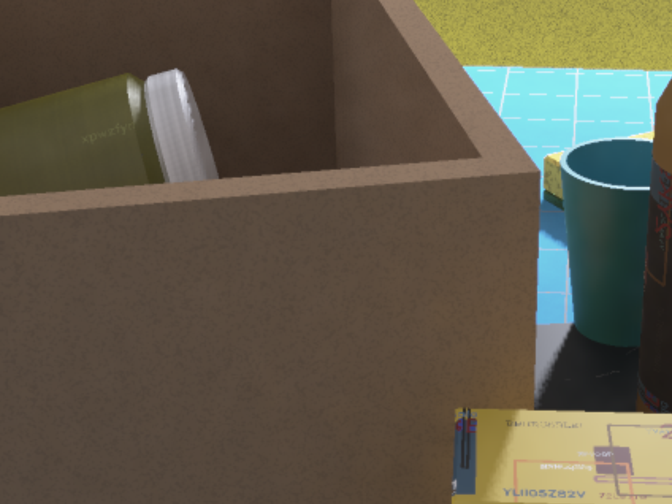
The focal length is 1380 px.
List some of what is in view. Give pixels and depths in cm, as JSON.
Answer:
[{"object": "cup", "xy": [607, 235], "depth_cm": 66.0}]

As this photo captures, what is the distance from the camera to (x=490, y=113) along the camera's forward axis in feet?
1.192

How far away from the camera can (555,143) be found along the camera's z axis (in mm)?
948

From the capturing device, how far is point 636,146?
70.2 centimetres

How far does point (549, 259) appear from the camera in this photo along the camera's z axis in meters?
0.784

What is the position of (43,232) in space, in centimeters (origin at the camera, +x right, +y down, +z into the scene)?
(-6.7, -0.5, 31.5)

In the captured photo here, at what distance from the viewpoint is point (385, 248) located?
0.329 m

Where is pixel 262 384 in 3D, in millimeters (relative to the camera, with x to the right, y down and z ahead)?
(-18, 32, 340)

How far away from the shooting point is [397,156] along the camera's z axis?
0.461m

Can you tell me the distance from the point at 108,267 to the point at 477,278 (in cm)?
8.9

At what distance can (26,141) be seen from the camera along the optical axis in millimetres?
495

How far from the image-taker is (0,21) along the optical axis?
0.581m

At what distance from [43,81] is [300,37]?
113 millimetres
